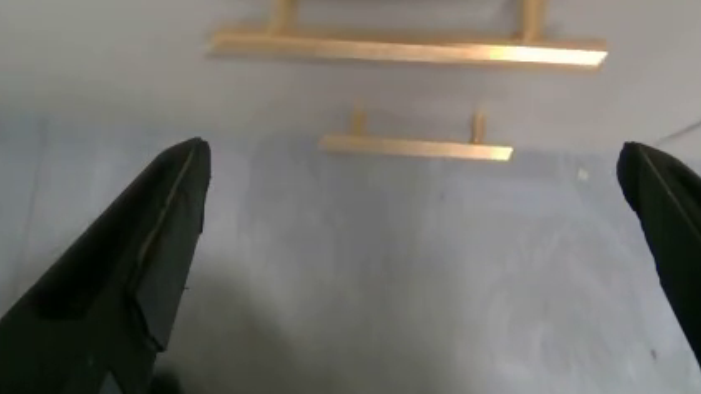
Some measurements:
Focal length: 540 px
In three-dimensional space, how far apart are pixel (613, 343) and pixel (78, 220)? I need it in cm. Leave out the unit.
63.3
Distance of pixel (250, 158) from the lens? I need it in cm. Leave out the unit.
61.8
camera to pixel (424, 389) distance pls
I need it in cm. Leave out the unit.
61.9
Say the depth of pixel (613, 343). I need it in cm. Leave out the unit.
59.3
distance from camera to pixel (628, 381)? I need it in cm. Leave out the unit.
59.2
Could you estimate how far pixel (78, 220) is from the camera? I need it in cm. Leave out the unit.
66.6
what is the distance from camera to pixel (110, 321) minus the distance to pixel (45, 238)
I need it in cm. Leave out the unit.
-58.5
